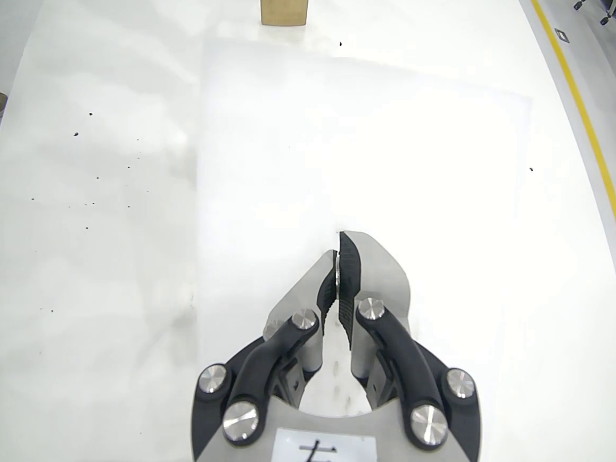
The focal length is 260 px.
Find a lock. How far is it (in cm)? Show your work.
Position in the image: (284, 8)
Edge pixels: (260, 3), (308, 3)
Apparent size = 308 - 260 = 48 px
Real size: about 4.5 cm
Depth = focal length * real size / apparent size = 260 * 4.5 / 48 = 24.4 cm
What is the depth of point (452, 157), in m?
0.251
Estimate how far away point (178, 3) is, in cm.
23.6
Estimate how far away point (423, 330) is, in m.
0.203
